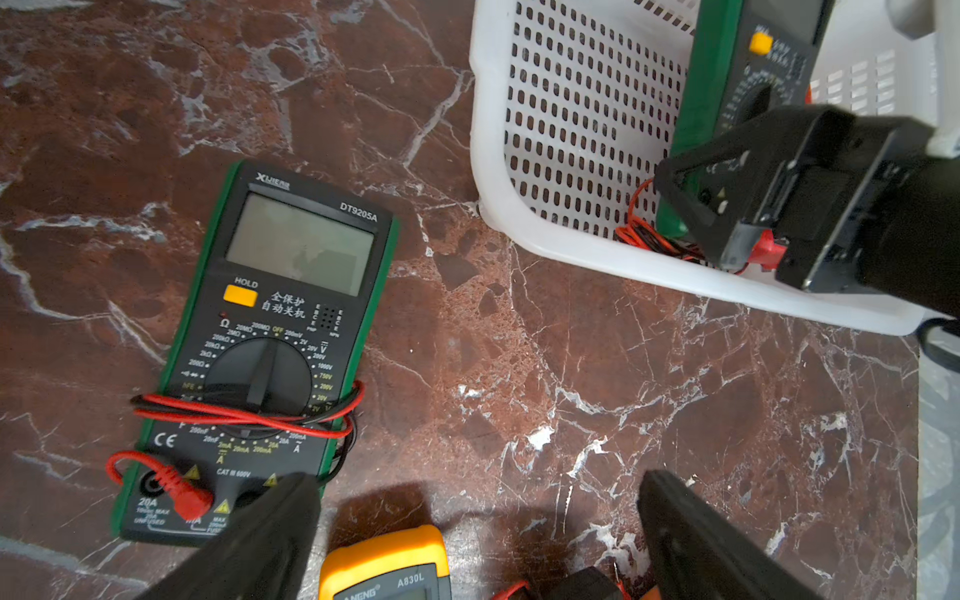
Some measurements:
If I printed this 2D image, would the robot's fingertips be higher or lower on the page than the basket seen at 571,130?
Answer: lower
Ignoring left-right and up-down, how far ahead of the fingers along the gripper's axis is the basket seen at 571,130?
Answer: approx. 22.5 cm
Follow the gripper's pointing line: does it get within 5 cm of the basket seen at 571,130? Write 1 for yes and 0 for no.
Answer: 0
